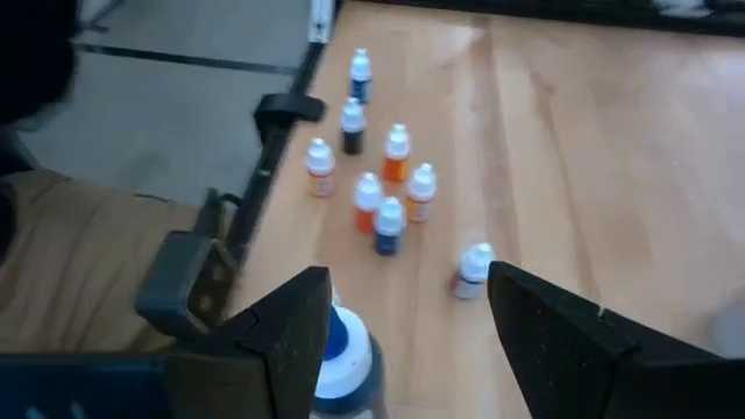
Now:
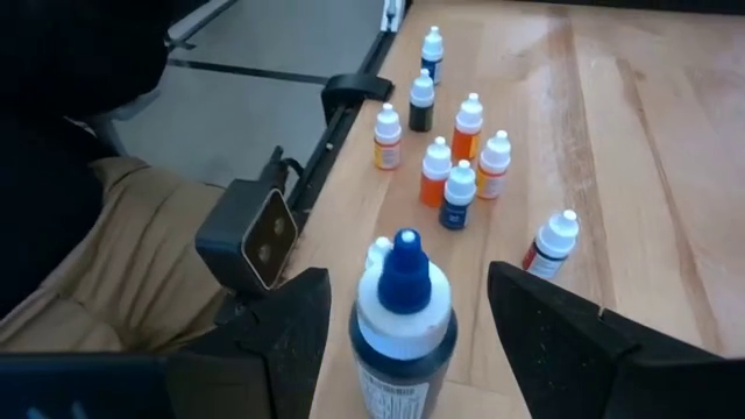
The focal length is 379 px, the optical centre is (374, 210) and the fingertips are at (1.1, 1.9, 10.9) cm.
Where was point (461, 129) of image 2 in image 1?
[390, 156]
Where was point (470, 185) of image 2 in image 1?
[398, 219]
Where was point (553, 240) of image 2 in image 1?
[471, 267]
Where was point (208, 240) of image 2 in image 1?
[150, 301]
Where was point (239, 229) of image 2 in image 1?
[180, 286]
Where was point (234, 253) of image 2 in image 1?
[177, 310]
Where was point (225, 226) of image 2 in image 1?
[166, 285]
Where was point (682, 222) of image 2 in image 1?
[583, 234]
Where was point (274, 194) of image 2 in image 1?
[212, 246]
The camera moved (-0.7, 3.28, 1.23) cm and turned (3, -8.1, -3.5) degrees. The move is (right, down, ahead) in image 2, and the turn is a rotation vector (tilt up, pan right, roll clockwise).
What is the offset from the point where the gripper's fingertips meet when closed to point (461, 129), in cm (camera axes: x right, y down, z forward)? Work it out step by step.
In image 1: (390, 156)
Lens distortion: small
Corrected for the turn = (390, 156) rotated by (-3, 8.1, 3.5) degrees = (447, 178)
Parallax in y = 178 - 129 = 49 px
Pixels from centre = 178 - 210 = -32 px
Depth = (focal length × move down - pixels from centre × move ahead) / parallax = (379 × 3.28 - (-32) × 1.23) / 49 = (1243.12 - (-39.36)) / 49 = 1282.48 / 49 = 26.2 cm
Right of the camera = (x - centre x) × depth / focal length = (461 - 374) × 26.2 / 379 = 6.0 cm
Down from the camera = (y - centre y) × depth / focal length = (129 - 210) × 26.2 / 379 = -5.6 cm
Offset = (right, down, depth) - fingertips = (6.0, -5.6, 26.2) - (1.1, 1.9, 10.9) = (4.9, -7.5, 15.3) cm
Between the fingers? no
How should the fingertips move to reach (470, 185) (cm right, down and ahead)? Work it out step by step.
In image 1: (398, 219)
Lens distortion: small
Corrected for the turn = (398, 219) rotated by (-3, 8.1, 3.5) degrees = (452, 242)
Parallax in y = 242 - 185 = 57 px
Pixels from centre = 242 - 210 = 32 px
Depth = (focal length × move down - pixels from centre × move ahead) / parallax = (379 × 3.28 - 32 × 1.23) / 57 = (1243.12 - 39.36) / 57 = 1203.76 / 57 = 21.1 cm
Right of the camera = (x - centre x) × depth / focal length = (470 - 374) × 21.1 / 379 = 5.3 cm
Down from the camera = (y - centre y) × depth / focal length = (185 - 210) × 21.1 / 379 = -1.4 cm
Offset = (right, down, depth) - fingertips = (5.3, -1.4, 21.1) - (1.1, 1.9, 10.9) = (4.2, -3.3, 10.2) cm
Between the fingers? no
